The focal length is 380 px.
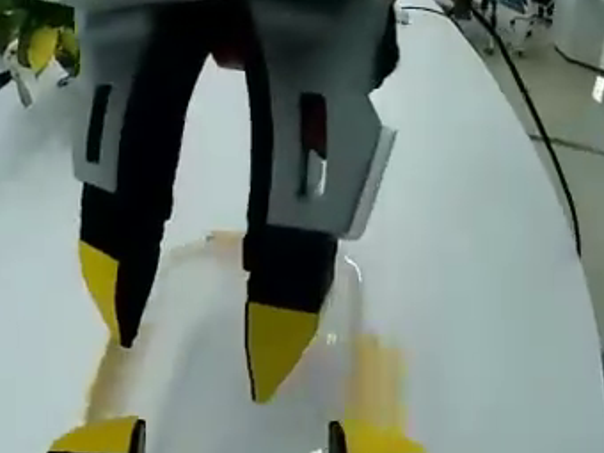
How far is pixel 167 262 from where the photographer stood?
289 millimetres

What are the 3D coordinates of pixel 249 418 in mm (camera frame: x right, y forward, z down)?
(-28, 201, 114)

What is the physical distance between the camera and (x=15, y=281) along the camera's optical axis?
0.283m

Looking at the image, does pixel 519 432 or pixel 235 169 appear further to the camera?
pixel 235 169

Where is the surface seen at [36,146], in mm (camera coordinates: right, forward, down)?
(-401, 465, -131)

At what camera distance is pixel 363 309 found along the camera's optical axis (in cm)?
24.9

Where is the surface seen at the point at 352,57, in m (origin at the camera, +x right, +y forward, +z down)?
(0.012, 0.079, -0.038)

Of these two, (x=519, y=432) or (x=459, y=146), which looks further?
(x=459, y=146)

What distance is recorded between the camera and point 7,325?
0.248 meters

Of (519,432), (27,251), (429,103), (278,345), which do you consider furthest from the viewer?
(429,103)

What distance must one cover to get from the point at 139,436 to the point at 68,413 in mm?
175

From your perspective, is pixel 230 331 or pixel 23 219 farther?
pixel 23 219

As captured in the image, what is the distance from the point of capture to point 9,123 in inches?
22.13

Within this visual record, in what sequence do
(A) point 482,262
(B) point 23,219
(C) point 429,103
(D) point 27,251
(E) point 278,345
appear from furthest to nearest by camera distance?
(C) point 429,103
(B) point 23,219
(D) point 27,251
(A) point 482,262
(E) point 278,345

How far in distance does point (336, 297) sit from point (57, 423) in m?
0.218

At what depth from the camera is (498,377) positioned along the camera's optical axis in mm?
206

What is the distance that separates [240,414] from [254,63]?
0.193m

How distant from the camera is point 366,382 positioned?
0.701 feet

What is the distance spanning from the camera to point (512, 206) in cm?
30.5

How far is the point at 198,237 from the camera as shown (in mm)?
305

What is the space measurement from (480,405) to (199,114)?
16.96 inches

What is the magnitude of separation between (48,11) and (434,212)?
0.507 m

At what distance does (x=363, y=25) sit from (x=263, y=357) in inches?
3.69
